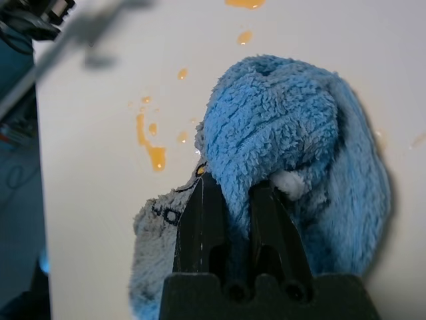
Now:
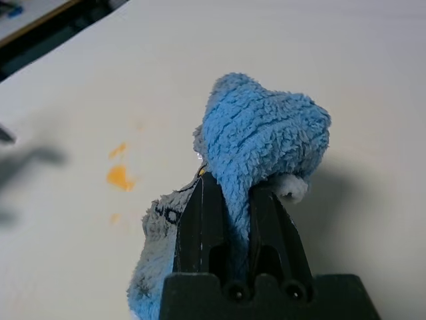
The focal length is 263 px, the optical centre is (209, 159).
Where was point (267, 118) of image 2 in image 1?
moved
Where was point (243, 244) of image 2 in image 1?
moved
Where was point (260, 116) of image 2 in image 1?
moved
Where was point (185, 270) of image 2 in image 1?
on the gripper
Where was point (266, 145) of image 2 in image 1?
moved
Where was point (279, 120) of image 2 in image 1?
moved
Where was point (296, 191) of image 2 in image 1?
moved
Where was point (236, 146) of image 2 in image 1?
moved
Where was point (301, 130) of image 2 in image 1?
moved
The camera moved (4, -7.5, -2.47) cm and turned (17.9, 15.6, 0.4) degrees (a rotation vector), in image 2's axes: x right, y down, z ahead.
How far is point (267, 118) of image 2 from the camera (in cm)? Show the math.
Same point in image 1: it moved, so can't triangulate
Estimated depth ≈ 10.7 cm
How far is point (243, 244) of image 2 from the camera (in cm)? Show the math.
Same point in image 1: it moved, so can't triangulate
Estimated depth ≈ 9.4 cm
